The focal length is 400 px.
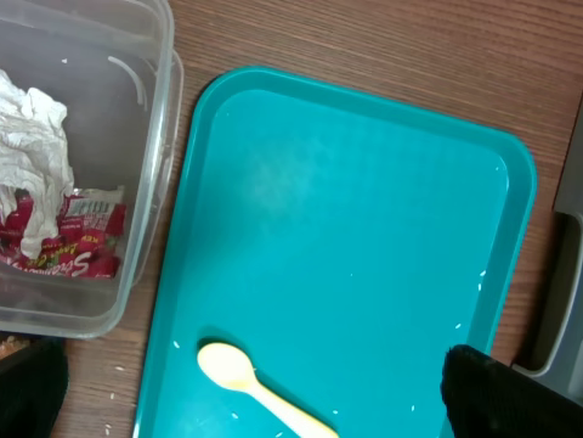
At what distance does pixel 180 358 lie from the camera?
12.52 inches

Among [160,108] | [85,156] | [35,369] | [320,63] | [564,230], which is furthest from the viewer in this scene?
[564,230]

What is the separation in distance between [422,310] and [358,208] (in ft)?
0.378

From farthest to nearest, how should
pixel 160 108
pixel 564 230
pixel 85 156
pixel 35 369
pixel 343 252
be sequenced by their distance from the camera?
pixel 564 230
pixel 343 252
pixel 85 156
pixel 160 108
pixel 35 369

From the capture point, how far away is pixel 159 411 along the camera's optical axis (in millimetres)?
319

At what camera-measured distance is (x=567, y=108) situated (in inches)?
15.22

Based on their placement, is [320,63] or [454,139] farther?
[454,139]

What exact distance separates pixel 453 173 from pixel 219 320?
0.240 metres

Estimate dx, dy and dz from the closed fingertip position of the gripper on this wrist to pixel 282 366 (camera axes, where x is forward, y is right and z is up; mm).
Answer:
(248, 1, -94)

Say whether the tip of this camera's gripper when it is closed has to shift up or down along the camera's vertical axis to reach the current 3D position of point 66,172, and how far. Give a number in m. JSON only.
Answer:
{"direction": "up", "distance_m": 0.067}

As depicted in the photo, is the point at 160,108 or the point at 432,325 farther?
the point at 432,325

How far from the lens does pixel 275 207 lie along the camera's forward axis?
32.3cm

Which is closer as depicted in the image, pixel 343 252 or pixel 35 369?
pixel 35 369

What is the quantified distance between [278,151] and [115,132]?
0.125 meters

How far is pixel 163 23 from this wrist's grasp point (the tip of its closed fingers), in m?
0.172

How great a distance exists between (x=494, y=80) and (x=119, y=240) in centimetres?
34.1

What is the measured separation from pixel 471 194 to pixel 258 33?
232 mm

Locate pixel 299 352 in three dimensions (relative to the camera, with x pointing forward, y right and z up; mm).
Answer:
(345, 6, -116)

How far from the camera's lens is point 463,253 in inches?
14.73

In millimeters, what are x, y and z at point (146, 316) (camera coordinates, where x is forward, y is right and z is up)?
(309, -117, -79)

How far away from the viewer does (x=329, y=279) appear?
34.3 cm

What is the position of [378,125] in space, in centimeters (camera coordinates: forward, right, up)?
(33.6, 7.1, 7.7)

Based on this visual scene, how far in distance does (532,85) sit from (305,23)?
8.56 inches

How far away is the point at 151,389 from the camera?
1.022 feet

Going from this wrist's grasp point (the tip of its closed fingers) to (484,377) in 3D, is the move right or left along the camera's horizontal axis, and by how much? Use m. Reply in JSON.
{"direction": "right", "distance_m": 0.048}

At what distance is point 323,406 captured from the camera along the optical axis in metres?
0.358

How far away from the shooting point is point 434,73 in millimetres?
346
